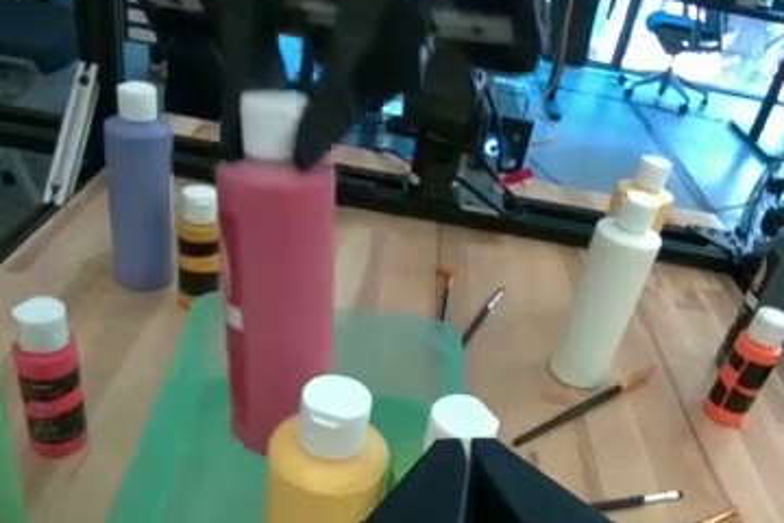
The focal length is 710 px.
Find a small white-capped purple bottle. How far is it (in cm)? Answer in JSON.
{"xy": [136, 131], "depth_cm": 52.2}
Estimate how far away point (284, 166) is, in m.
0.284
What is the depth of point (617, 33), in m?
4.501
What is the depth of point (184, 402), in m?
0.466
